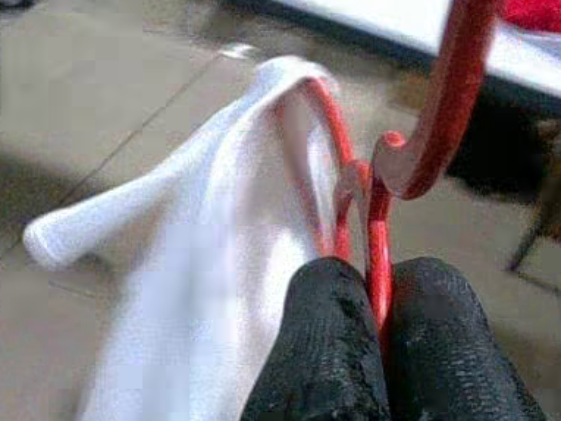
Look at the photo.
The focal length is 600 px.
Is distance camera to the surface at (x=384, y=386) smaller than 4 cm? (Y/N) N
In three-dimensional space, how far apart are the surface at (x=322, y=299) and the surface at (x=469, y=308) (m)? roughly 0.019 m
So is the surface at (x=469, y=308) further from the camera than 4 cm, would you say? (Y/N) Y
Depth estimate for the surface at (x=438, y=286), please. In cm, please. roughly 7.7 cm
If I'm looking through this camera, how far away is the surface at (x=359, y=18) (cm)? roughly 40.8 cm
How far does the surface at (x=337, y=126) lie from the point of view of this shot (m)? roughly 0.138 m
